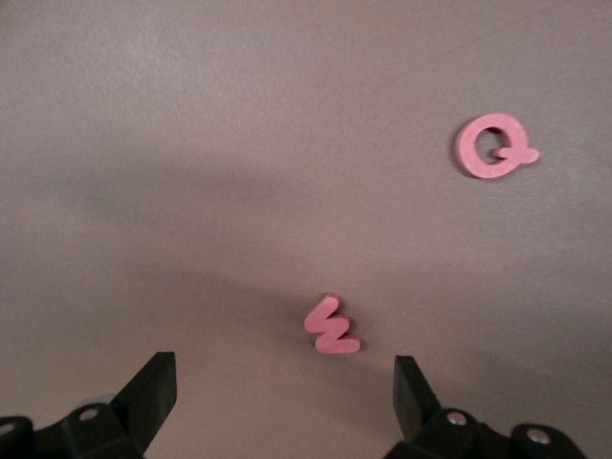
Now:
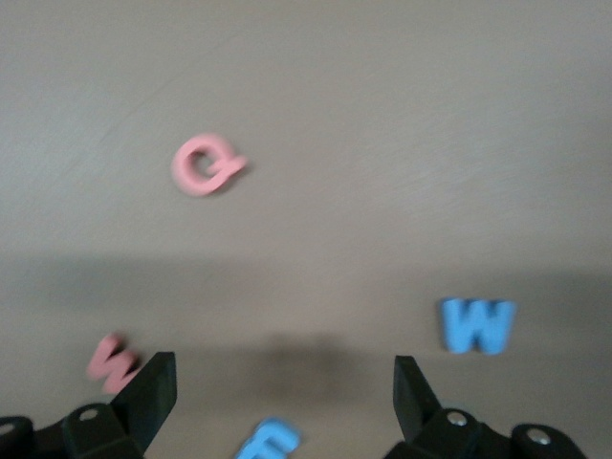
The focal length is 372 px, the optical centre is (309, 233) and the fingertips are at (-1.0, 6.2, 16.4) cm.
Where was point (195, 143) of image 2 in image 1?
[494, 121]
